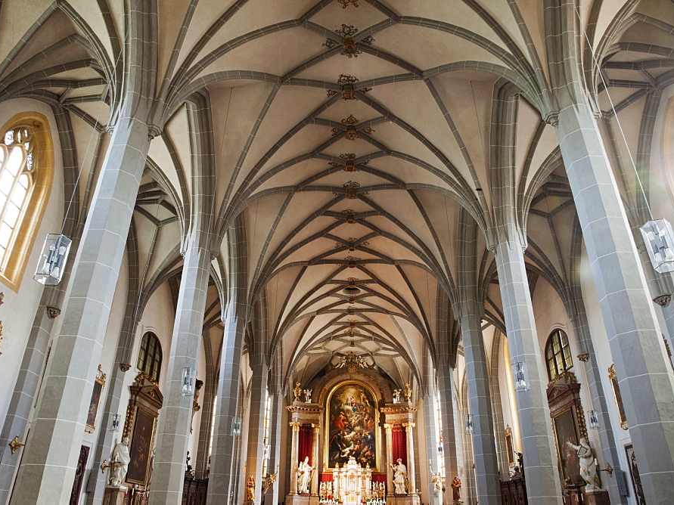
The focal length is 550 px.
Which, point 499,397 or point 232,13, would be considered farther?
point 499,397

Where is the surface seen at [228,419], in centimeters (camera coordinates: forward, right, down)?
(1544, -304, 468)

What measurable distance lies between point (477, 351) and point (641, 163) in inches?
262

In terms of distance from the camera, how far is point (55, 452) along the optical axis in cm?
687

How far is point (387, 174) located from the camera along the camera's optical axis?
59.3 feet

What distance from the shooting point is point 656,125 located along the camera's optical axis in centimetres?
1341

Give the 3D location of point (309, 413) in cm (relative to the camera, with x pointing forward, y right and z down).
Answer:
(3334, -170, 973)

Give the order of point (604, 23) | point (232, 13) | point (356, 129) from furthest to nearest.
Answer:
1. point (356, 129)
2. point (232, 13)
3. point (604, 23)

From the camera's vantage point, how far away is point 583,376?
17.3m

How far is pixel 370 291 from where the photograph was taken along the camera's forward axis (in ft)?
85.2

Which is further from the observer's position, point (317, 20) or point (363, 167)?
point (363, 167)

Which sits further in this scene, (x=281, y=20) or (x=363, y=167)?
(x=363, y=167)

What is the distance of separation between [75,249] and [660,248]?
42.9 feet

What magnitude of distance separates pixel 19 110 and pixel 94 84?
1.82 metres

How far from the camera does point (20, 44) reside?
1134cm

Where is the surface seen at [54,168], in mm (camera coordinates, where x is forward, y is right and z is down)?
(14240, -7307, -2184)

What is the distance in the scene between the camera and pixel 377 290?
2583 cm

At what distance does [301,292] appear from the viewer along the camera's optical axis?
24.9 meters

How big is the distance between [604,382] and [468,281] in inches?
193

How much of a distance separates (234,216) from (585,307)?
36.3 feet

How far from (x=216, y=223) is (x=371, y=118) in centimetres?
549

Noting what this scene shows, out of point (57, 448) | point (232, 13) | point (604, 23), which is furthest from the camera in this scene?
point (232, 13)

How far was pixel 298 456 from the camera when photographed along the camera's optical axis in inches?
1263
